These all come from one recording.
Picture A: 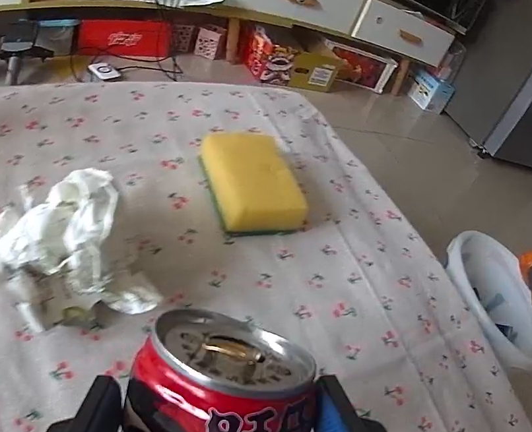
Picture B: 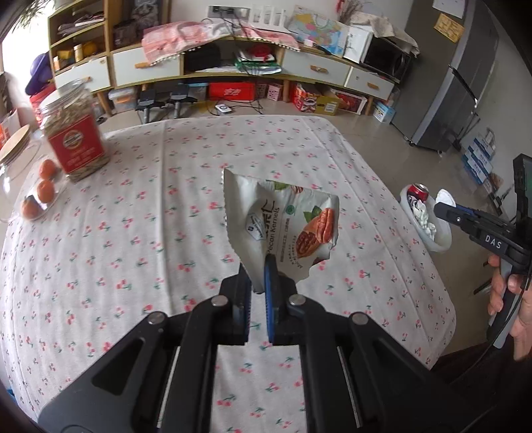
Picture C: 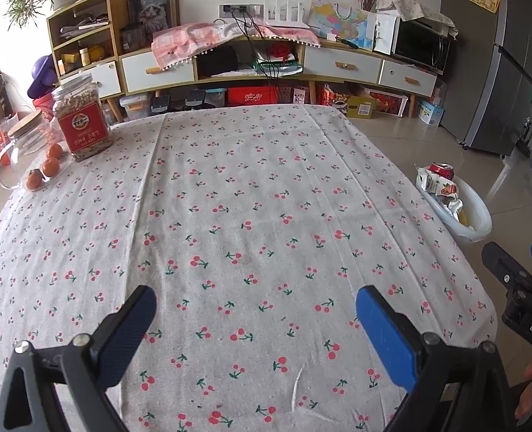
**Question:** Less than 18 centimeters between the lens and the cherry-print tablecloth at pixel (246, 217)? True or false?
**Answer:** false

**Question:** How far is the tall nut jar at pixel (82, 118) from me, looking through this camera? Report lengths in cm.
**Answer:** 30.4

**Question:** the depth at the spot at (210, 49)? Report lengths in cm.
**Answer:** 92.2

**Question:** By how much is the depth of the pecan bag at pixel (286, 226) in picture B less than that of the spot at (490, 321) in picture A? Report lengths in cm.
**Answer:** 21.5

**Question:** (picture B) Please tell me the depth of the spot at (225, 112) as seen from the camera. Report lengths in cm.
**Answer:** 98.3

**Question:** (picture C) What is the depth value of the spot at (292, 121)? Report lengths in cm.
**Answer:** 43.9

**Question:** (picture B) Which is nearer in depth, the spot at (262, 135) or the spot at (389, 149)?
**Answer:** spot at (262, 135)

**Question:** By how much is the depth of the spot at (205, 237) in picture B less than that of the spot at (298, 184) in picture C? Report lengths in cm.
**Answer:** 8.4

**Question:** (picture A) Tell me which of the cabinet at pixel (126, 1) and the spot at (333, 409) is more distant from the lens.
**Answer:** cabinet at pixel (126, 1)

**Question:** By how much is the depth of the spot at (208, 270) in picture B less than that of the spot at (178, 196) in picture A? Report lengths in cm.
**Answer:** 8.9

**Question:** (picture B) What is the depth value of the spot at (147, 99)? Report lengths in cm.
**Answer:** 82.0

